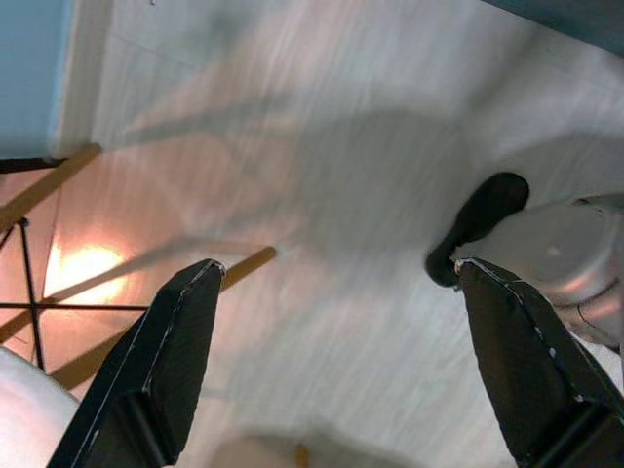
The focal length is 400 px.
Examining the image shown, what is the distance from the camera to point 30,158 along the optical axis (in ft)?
2.002

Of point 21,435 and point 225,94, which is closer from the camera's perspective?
point 21,435

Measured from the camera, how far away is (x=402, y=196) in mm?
625

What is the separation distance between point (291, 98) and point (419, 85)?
0.640ft

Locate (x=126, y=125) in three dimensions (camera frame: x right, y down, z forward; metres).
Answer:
(-0.321, -0.185, 0.673)

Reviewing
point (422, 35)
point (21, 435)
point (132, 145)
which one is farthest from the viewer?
point (132, 145)

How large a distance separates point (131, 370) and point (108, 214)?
2.446ft

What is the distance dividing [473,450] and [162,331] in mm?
821

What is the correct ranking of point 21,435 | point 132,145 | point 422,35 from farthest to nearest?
point 132,145
point 422,35
point 21,435

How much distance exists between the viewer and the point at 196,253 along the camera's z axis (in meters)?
0.714

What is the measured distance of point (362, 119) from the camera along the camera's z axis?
608 millimetres

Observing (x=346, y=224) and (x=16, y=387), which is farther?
(x=346, y=224)

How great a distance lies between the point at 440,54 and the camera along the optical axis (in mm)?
568

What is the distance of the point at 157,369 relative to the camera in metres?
0.070

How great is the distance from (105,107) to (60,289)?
38.2 cm

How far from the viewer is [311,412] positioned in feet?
2.484

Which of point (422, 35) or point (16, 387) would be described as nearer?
point (16, 387)

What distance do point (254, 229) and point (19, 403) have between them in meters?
0.465

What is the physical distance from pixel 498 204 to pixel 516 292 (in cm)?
56.0

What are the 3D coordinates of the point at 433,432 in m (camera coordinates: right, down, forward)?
(0.219, 0.367, 0.728)

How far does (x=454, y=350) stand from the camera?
677mm

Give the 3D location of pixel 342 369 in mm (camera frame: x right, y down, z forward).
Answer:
(51, 246, 721)

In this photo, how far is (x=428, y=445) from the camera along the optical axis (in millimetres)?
736
